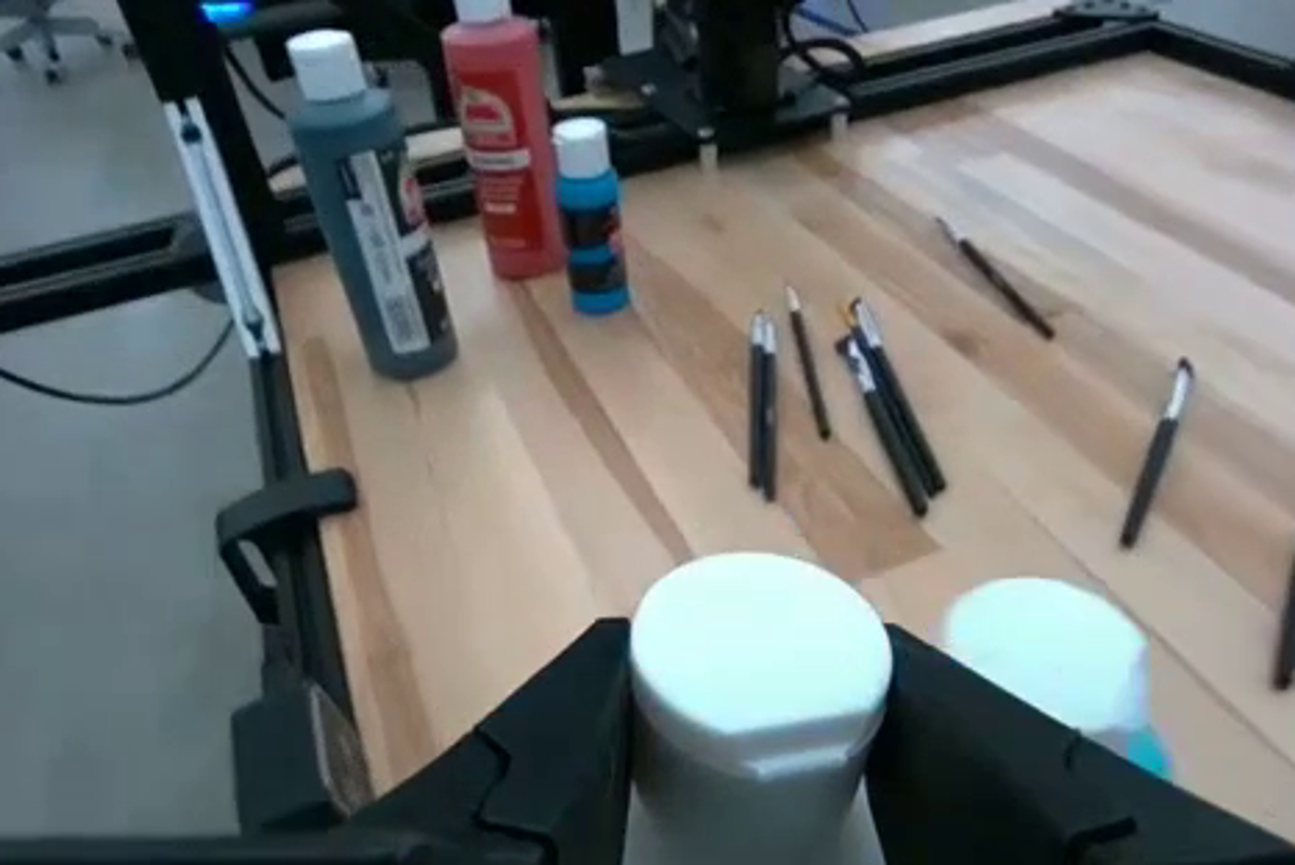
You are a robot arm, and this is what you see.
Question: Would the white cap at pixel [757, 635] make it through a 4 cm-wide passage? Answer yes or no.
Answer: yes

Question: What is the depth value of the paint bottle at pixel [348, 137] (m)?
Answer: 0.39 m

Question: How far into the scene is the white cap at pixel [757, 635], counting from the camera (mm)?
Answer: 96 mm

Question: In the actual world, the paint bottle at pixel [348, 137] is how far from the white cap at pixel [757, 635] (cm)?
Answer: 37 cm

